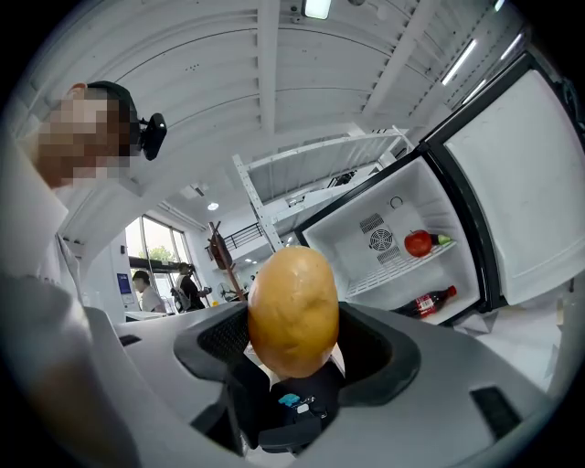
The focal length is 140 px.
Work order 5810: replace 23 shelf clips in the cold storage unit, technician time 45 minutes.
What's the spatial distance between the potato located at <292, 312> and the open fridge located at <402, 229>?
approx 532 millimeters
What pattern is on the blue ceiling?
The ceiling is white, not blue.
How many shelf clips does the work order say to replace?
The work order says to replace 23 shelf clips.
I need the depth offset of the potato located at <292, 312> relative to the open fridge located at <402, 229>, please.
About -348 millimeters.
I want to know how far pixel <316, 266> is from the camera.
Roughly 93 millimeters from the viewpoint.
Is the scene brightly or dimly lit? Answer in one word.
Brightly
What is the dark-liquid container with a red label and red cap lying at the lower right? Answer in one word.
Bottle
